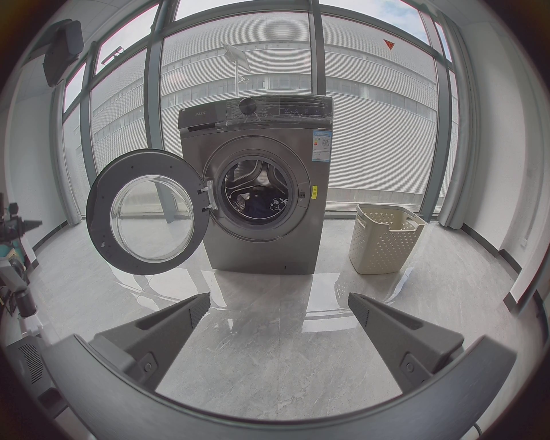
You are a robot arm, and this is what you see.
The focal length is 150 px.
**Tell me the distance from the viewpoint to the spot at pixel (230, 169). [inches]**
22.1 in.

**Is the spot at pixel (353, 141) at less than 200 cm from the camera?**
Yes.

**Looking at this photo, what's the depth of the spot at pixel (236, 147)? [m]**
0.512 m.

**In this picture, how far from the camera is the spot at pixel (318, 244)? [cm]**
68.6 cm.

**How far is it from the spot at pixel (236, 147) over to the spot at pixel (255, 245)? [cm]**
44.4 cm.

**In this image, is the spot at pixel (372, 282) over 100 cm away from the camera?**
No.

